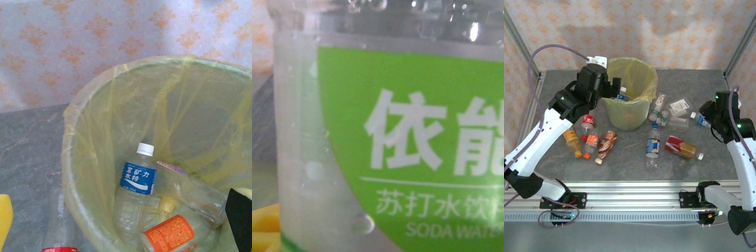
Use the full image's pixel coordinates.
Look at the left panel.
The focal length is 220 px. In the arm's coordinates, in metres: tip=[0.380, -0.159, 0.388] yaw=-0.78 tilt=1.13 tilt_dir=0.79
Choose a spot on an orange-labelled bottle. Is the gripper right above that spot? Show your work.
Orange-labelled bottle: pixel (170, 232)
Going straight down, the gripper lands at: (121, 242)
Offset right in the picture ≈ 0.079 m
Offset up in the picture ≈ 0.048 m
Picture right, in the arm's axes = (cos(yaw), sin(yaw)) = (cos(-0.78), sin(-0.78)) = (0.711, -0.703)
Picture up, in the arm's axes = (-sin(yaw), cos(yaw)) = (0.703, 0.711)
Move = offset right · picture right + offset up · picture up = 0.079 · (0.711, -0.703) + 0.048 · (0.703, 0.711) = (0.090, -0.021) m
Target = tip + move = (0.380, -0.159) + (0.090, -0.021) = (0.470, -0.180) m
Length of the move = √(0.090² + (-0.021)²) = 0.092 m
Lined up (within 0.02 m)? 0.092 ≥ 0.02, so no
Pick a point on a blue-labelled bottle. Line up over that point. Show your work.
Blue-labelled bottle: pixel (138, 176)
Going straight down, the gripper lands at: (121, 242)
Offset right in the picture ≈ 0.028 m
Offset up in the picture ≈ 0.133 m
Picture right, in the arm's axes = (cos(yaw), sin(yaw)) = (cos(-0.78), sin(-0.78)) = (0.711, -0.703)
Picture up, in the arm's axes = (-sin(yaw), cos(yaw)) = (0.703, 0.711)
Move = offset right · picture right + offset up · picture up = 0.028 · (0.711, -0.703) + 0.133 · (0.703, 0.711) = (0.113, 0.075) m
Target = tip + move = (0.380, -0.159) + (0.113, 0.075) = (0.493, -0.084) m
Length of the move = √(0.113² + 0.075²) = 0.136 m
Already lined up (within 0.02 m)? 0.136 ≥ 0.02, so no
